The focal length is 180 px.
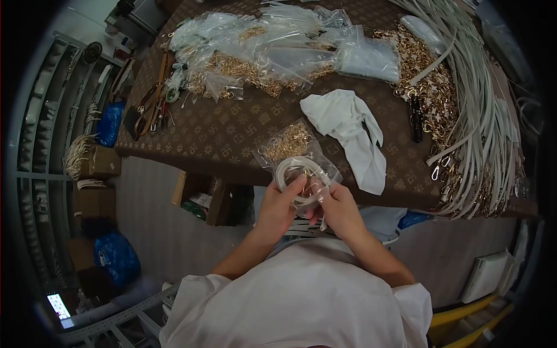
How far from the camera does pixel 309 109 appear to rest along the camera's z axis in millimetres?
299

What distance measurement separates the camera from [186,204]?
3.398 feet

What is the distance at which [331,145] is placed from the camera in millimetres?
315

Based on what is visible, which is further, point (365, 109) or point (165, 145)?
point (165, 145)

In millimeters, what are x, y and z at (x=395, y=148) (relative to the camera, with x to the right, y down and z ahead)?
(223, -50, 284)

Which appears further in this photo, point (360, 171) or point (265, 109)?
point (265, 109)

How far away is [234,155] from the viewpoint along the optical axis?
0.359 meters

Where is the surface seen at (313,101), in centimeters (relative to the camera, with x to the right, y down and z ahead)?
(6.4, -13.3, 29.9)

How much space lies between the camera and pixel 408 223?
33.76 inches

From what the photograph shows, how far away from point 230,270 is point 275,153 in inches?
9.90

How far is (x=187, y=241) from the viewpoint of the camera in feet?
4.060

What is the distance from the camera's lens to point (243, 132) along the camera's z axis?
1.180 feet

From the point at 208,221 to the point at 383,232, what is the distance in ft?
2.938

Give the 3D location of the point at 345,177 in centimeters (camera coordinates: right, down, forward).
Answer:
(12.1, 0.5, 30.3)

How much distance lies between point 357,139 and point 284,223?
19.7 centimetres

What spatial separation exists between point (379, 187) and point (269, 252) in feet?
0.760

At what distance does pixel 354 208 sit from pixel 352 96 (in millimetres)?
211

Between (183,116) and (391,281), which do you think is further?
(183,116)

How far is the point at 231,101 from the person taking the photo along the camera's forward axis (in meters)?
0.372

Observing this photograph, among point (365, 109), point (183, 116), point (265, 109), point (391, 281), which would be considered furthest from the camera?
point (183, 116)

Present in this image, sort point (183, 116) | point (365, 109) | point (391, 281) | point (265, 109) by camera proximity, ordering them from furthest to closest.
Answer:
point (183, 116), point (265, 109), point (365, 109), point (391, 281)

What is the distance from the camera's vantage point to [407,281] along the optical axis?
211mm

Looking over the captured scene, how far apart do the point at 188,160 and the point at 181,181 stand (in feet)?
2.502
